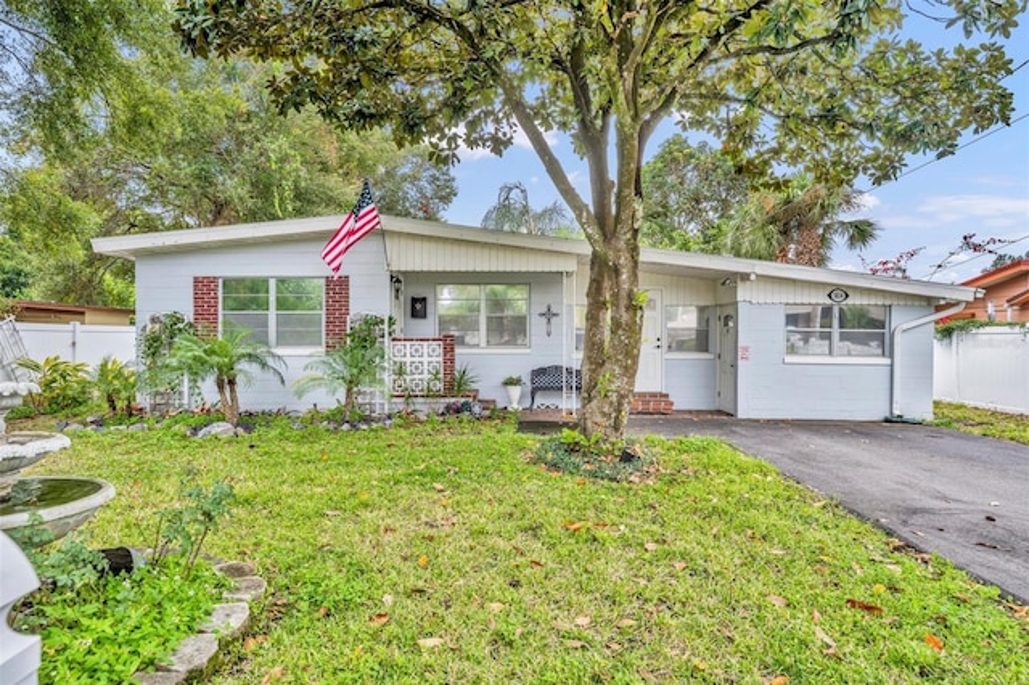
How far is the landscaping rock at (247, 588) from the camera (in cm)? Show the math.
Edge pixels: (223, 594), (265, 590)
Actual size ≈ 23.3 cm
Size in the image = √((265 - 223)² + (594 - 590)²) = 42 px
Focal length ≈ 520 px
Depth = focal length · actual size / size in the image = 520 · 23.3 / 42 = 288.5 cm
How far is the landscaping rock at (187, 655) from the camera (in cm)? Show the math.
Edge pixels: (162, 667), (217, 637)
Actual size ≈ 26.7 cm
Size in the image = √((217 - 162)² + (667 - 637)²) = 63 px
Depth = focal length · actual size / size in the image = 520 · 26.7 / 63 = 220.4 cm
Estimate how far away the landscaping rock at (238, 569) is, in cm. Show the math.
Edge pixels: (215, 569), (254, 569)
Actual size ≈ 23.2 cm
Size in the image = 254 - 215 = 39 px
Depth = focal length · actual size / size in the image = 520 · 23.2 / 39 = 309.3 cm
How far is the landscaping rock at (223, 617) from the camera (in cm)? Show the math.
Edge pixels: (204, 624), (247, 624)
Actual size ≈ 21.0 cm
Size in the image = 247 - 204 = 43 px
Depth = focal length · actual size / size in the image = 520 · 21.0 / 43 = 254.0 cm
